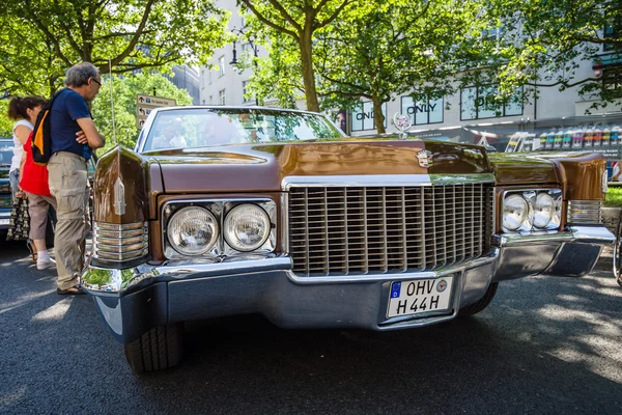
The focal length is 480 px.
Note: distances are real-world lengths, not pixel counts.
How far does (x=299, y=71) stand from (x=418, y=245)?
1697 cm

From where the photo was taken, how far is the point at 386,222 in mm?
2205

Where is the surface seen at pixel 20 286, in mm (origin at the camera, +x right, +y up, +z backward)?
(-2806, -765, -4633)

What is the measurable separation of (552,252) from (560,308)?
1283 mm

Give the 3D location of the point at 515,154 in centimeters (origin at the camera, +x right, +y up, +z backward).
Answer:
(141, 37, -330)

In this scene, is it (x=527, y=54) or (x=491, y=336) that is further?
(x=527, y=54)

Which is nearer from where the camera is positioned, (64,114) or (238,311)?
(238,311)

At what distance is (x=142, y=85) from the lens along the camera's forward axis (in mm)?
45656

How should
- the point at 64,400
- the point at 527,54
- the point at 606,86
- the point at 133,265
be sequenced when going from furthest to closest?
1. the point at 606,86
2. the point at 527,54
3. the point at 64,400
4. the point at 133,265

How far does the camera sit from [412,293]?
2.25 metres

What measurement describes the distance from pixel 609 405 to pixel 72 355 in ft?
9.54

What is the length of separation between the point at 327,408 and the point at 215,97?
44.6 m

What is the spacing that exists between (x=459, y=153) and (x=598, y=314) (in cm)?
207

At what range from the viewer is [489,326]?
3.31 meters

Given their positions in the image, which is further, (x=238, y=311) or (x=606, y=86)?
(x=606, y=86)

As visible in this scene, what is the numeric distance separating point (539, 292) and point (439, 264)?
239cm

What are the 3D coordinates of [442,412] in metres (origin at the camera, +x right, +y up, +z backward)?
(0.59, -0.92, -2.15)

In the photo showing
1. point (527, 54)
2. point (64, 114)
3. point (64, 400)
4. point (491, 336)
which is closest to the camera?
point (64, 400)

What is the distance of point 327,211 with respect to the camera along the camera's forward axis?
2129 mm

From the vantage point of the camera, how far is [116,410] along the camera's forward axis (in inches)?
87.3

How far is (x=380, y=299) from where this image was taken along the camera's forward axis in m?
2.18

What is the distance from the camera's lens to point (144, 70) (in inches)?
680

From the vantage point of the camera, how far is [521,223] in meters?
2.68
